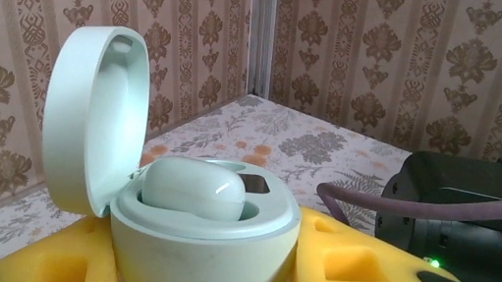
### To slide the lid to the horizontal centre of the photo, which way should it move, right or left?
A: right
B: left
A: right

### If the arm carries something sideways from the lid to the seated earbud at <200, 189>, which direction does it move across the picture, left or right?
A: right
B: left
A: right

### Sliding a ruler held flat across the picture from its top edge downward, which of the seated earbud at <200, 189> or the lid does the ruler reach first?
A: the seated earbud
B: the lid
B: the lid

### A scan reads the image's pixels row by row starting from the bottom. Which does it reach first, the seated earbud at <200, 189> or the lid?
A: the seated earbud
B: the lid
A: the seated earbud

